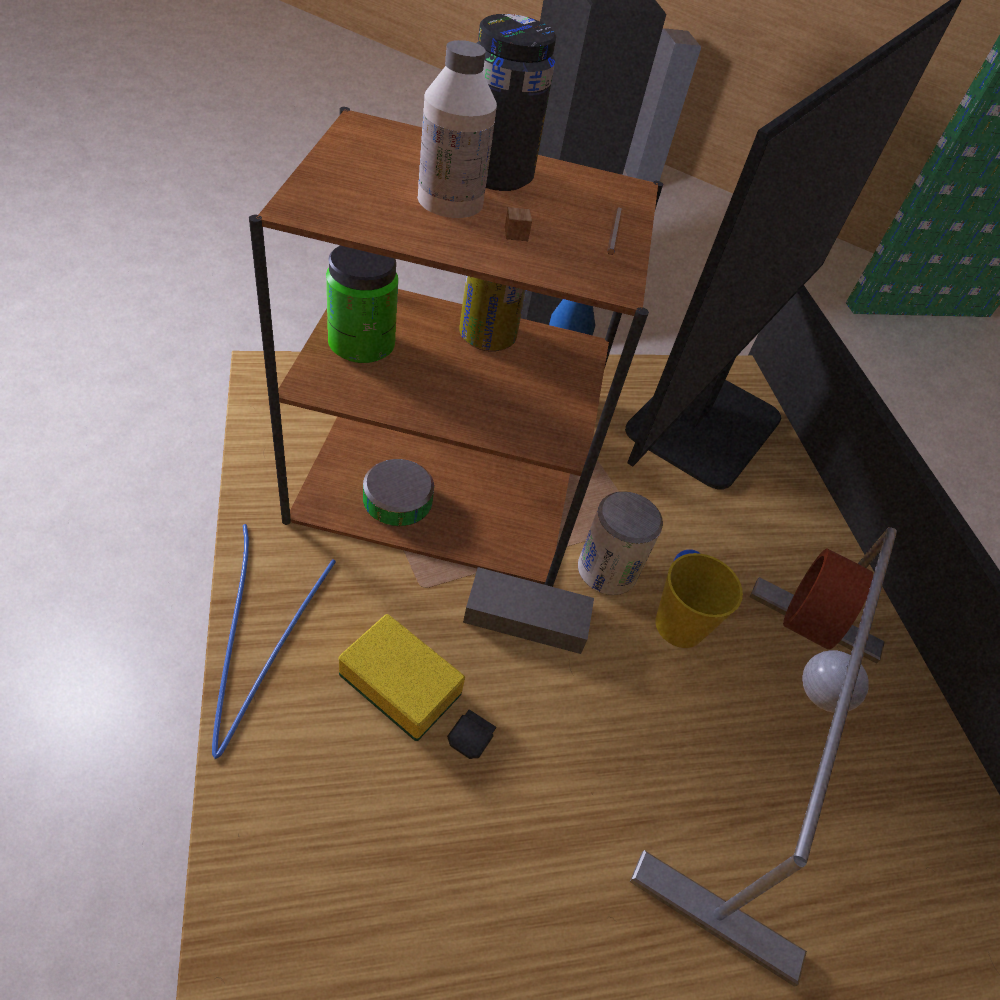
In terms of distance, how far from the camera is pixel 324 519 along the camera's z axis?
3.016ft

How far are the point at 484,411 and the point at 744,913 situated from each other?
0.53 metres

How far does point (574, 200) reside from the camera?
717mm

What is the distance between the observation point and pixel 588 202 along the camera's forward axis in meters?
0.72

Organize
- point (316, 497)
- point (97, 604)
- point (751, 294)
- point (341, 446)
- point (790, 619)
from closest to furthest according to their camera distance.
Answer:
point (790, 619), point (751, 294), point (316, 497), point (341, 446), point (97, 604)

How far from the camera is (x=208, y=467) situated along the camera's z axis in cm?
187.9

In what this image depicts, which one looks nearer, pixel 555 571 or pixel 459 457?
pixel 555 571

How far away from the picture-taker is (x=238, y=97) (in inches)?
123.79

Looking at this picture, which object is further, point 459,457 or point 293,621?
point 459,457

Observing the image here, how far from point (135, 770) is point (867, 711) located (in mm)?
1225

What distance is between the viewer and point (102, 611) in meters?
1.59

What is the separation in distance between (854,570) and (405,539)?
0.49 m

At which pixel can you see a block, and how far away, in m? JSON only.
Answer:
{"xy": [518, 224], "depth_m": 0.646}

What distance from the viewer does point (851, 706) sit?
2.297ft

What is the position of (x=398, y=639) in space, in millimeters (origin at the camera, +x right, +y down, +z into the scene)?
(-104, 143, 795)

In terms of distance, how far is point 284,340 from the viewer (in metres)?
2.22

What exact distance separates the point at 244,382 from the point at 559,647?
1.853ft

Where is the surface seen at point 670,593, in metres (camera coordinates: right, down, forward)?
(0.183, 0.100, 0.830)
